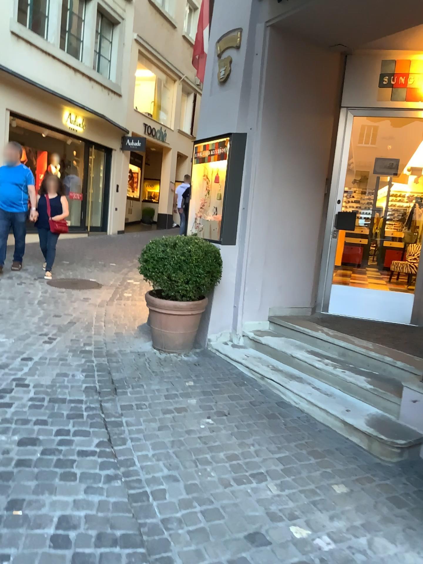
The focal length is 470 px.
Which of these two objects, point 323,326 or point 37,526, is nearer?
point 37,526

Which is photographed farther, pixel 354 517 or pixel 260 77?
pixel 260 77

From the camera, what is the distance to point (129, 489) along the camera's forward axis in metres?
2.12

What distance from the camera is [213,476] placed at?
2297 mm

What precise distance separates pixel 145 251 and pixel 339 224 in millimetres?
2062

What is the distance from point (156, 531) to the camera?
6.15 feet

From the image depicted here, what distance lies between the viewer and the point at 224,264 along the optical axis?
4230 mm

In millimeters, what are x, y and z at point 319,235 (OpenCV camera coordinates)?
(1084, -399, 4684)

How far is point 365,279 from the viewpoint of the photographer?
4.86 meters

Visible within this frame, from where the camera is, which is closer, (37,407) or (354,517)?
(354,517)

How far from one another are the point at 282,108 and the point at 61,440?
321 centimetres

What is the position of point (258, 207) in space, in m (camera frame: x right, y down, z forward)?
(0.42, -0.61, 4.15)

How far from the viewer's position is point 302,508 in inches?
83.0

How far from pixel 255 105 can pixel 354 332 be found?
6.97 ft

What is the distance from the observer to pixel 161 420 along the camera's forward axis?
111 inches

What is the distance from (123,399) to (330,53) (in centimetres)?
360

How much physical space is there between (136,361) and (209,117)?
237cm

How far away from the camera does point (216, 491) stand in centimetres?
218

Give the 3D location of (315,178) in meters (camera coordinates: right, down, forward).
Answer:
(1.01, -0.94, 4.53)

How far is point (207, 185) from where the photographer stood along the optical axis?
4.50m

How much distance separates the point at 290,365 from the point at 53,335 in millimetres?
2087

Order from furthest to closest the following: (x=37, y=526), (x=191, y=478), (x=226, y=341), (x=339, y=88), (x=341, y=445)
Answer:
1. (x=339, y=88)
2. (x=226, y=341)
3. (x=341, y=445)
4. (x=191, y=478)
5. (x=37, y=526)

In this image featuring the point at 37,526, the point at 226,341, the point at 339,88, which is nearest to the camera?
the point at 37,526
